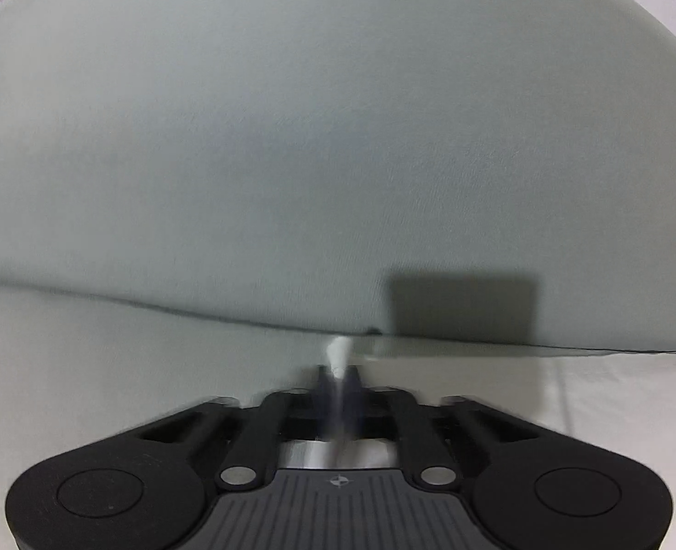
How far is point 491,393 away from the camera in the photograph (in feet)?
0.513

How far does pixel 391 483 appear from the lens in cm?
5.7

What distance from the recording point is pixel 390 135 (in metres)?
0.131

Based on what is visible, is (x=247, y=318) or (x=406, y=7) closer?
(x=406, y=7)

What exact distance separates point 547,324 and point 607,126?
11.4 centimetres

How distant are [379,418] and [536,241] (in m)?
0.116

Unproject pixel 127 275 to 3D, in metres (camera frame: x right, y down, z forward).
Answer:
(-0.112, -0.002, 0.160)

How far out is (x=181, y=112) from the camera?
0.418ft

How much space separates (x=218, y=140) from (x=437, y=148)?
0.301 feet

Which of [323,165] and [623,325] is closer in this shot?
[323,165]

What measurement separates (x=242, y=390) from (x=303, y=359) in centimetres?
3.4

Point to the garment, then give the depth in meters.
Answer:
[626,414], 0.146 meters

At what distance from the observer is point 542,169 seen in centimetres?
13.2

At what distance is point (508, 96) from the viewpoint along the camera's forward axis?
0.121 meters

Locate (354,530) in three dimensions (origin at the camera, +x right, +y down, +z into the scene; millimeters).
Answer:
(2, 42, 45)

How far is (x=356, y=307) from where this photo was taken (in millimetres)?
164

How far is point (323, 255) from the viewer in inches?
6.04

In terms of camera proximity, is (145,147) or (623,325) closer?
(145,147)
